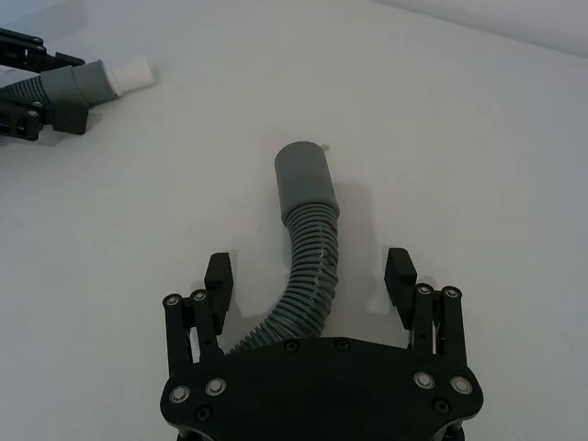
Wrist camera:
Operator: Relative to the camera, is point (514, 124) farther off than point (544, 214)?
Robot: Yes.
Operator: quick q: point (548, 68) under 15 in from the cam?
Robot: Yes.
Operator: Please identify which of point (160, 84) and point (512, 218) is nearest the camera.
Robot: Point (512, 218).
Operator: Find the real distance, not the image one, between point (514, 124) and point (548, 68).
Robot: 2.5 in.
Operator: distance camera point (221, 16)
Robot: 11.3 in.
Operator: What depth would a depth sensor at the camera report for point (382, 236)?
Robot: 7.4 in.
